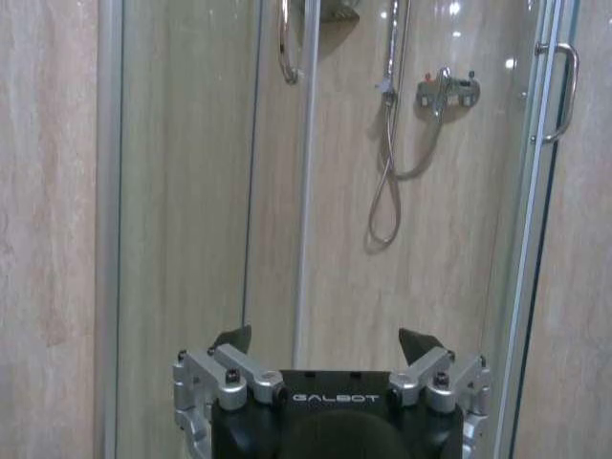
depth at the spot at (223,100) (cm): 94.2
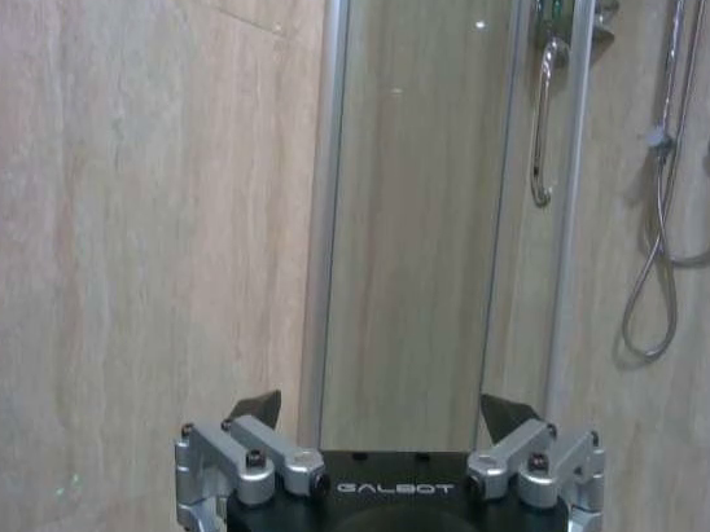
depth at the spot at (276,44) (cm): 75.9
